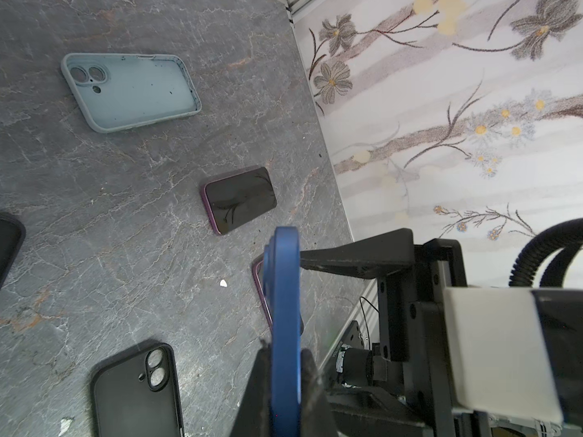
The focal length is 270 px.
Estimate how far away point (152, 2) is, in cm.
36.5
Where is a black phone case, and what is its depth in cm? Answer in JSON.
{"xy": [136, 409], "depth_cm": 26.4}
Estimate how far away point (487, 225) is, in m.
0.639
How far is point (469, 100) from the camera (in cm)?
59.5
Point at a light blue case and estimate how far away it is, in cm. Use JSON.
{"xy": [131, 91], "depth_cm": 31.7}
